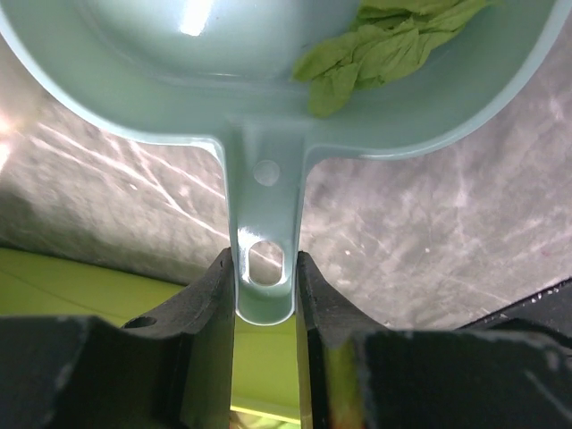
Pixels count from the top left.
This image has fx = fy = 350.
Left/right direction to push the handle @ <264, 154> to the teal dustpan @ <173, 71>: left.
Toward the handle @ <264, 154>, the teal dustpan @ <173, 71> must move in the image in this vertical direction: down.
